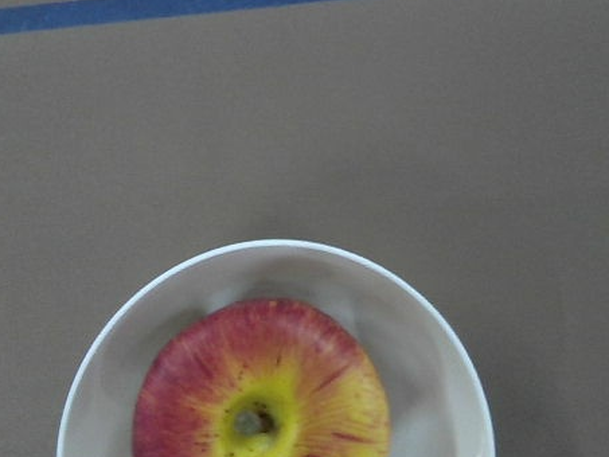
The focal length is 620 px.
Input: What's the range from the camera to the spot at 207,418? Answer in centimetres. Number only.
Output: 17.0
Input: What's the range from the camera to the spot at 324,260? Answer in centimetres. Number only.
Output: 19.5
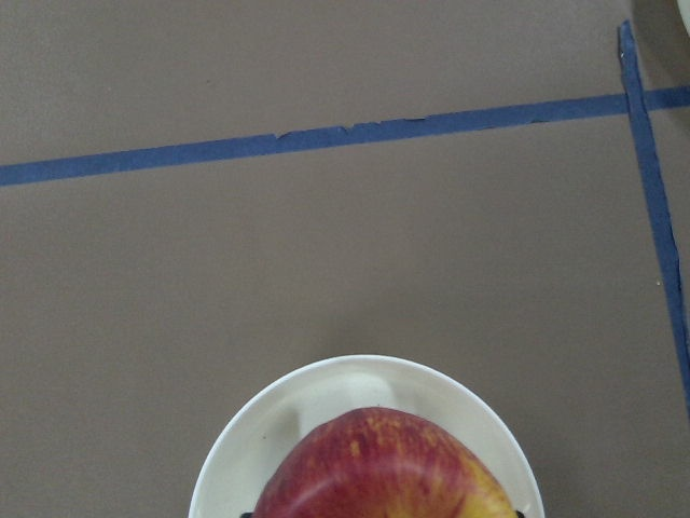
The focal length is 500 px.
Input: What's the range from the camera to the spot at 317,308? Answer in centimetres. Number only.
Output: 22.5
Input: What's the range from the camera to the spot at 576,168? Answer in centimetres. Number only.
Output: 22.9
